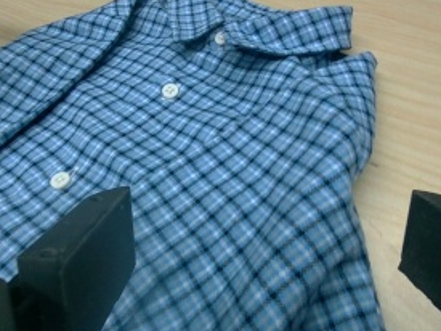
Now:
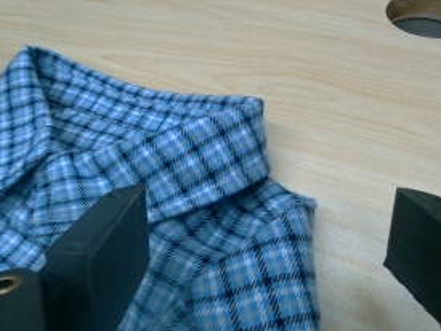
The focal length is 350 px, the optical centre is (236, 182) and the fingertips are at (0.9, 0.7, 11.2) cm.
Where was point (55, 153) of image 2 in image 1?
[228, 20]
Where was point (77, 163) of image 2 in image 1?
[241, 26]
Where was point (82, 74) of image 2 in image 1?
out of view
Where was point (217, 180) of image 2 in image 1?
[322, 41]
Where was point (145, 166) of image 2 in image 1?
[283, 28]
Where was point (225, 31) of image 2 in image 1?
out of view
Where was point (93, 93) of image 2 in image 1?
[237, 7]
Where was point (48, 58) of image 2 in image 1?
out of view
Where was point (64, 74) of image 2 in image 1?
out of view
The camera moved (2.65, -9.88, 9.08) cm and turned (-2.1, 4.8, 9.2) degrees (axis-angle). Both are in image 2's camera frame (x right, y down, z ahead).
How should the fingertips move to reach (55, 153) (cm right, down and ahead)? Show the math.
In image 1: (228, 20)
Lens distortion: small
With the camera's turn undone = (228, 20) rotated by (2.1, -4.8, -9.2) degrees = (171, 9)
Parallax in y = 9 - 153 = -144 px
Pixels from centre = 9 - 182 = -173 px
Depth = (focal length * move down - pixels from centre * move ahead) / parallax = (350 * (-9.88) - (-173) * 9.08) / (-144) = (-3458 - (-1570.84)) / (-144) = -1887.16 / (-144) = 13.1 cm
Right of the camera = (x - centre x) * depth / focal length = (55 - 236) * 13.1 / 350 = -6.8 cm
Down from the camera = (y - centre y) * depth / focal length = (153 - 182) * 13.1 / 350 = -1.1 cm
Offset = (right, down, depth) - fingertips = (-6.8, -1.1, 13.1) - (0.9, 0.7, 11.2) = (-7.7, -1.8, 1.9) cm
Between the fingers? no
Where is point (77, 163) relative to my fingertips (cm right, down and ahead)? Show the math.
In image 1: (241, 26)
Lens distortion: small
With the camera's turn undone = (241, 26) rotated by (2.1, -4.8, -9.2) degrees = (185, 13)
Parallax in y = 13 - 163 = -150 px
Pixels from centre = 13 - 182 = -169 px
Depth = (focal length * move down - pixels from centre * move ahead) / parallax = (350 * (-9.88) - (-169) * 9.08) / (-150) = (-3458 - (-1534.52)) / (-150) = -1923.48 / (-150) = 12.8 cm
Right of the camera = (x - centre x) * depth / focal length = (77 - 236) * 12.8 / 350 = -5.8 cm
Down from the camera = (y - centre y) * depth / focal length = (163 - 182) * 12.8 / 350 = -0.7 cm
Offset = (right, down, depth) - fingertips = (-5.8, -0.7, 12.8) - (0.9, 0.7, 11.2) = (-6.7, -1.4, 1.6) cm
Between the fingers? no
